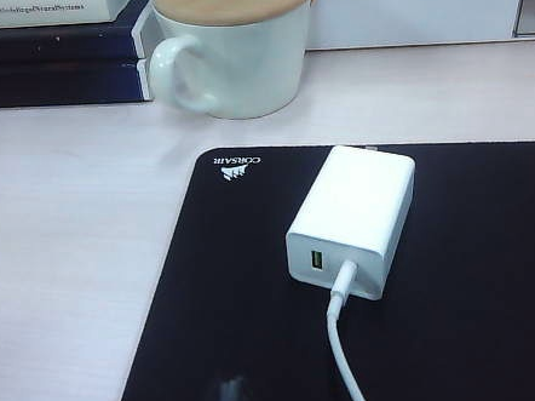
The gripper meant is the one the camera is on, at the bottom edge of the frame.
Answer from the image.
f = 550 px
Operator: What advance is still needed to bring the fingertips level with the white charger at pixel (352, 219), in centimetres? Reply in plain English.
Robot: Depth-wise, along the approach, the white charger at pixel (352, 219) lies in front of the fingers by 13 centimetres.
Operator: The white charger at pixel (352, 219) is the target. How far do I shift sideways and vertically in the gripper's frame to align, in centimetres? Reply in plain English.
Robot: To center the white charger at pixel (352, 219) on the tool axis, the gripper moves 4 centimetres to the right and 6 centimetres down.
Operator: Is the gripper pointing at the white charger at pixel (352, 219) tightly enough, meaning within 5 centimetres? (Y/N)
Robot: N.
